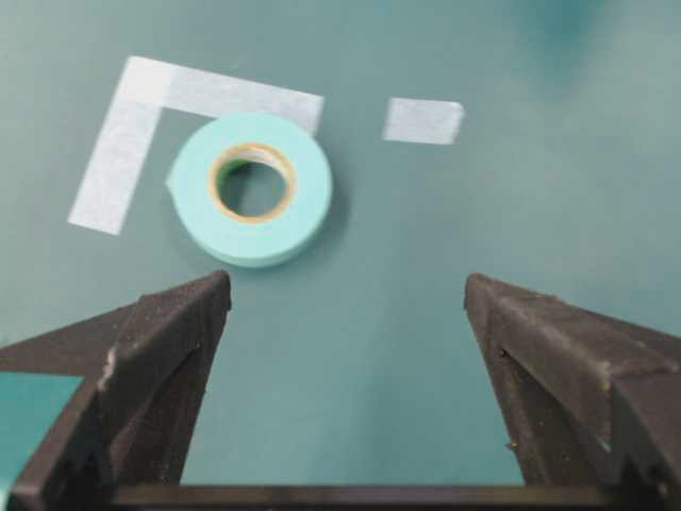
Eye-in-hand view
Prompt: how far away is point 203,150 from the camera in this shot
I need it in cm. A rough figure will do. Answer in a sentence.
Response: The z-distance from the camera to point 203,150 is 24 cm.

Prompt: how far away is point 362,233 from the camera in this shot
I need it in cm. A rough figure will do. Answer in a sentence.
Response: The z-distance from the camera to point 362,233 is 25 cm.

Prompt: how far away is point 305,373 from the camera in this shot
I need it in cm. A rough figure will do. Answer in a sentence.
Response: The z-distance from the camera to point 305,373 is 23 cm.

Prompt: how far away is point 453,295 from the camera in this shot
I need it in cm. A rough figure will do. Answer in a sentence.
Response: The z-distance from the camera to point 453,295 is 24 cm.

